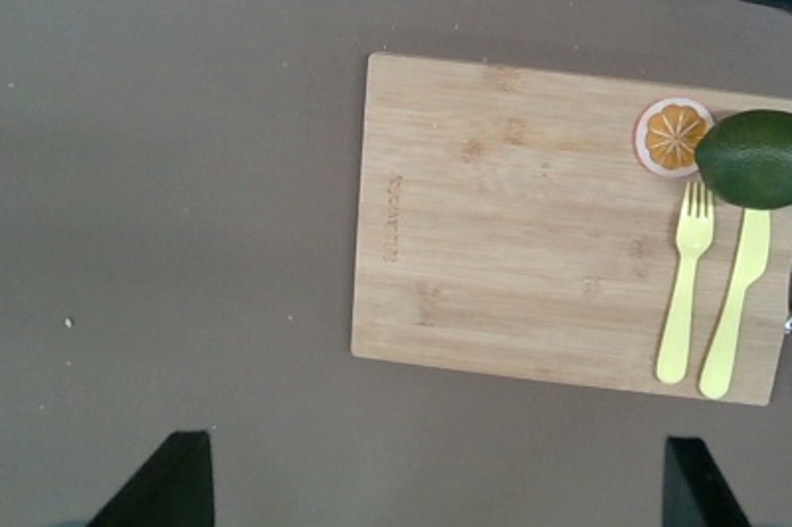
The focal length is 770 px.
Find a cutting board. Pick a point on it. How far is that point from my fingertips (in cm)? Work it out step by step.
Where the fingertips would meet: at (445, 455), depth ≈ 16.4 cm
Cutting board: at (529, 224), depth ≈ 56.7 cm
Forward = object depth − fingertip depth = 56.7 − 16.4 = 40.3 cm
Right of the fingertips ≈ 3.6 cm
Down from the fingertips ≈ -2.4 cm
Straight-line distance = √(forward² + right² + down²) = √(40.3² + 3.6² + (-2.4)²) = 40.5 cm
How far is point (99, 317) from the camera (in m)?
0.63
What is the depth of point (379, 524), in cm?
65.6
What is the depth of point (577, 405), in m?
0.61
